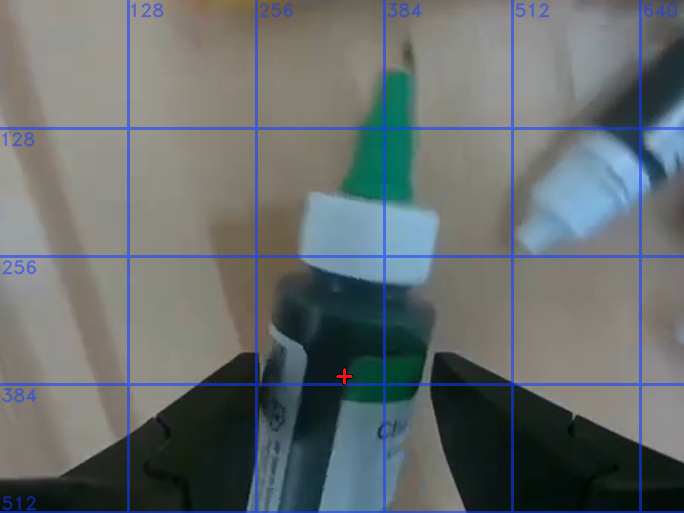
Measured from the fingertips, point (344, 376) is 0.013 metres away.
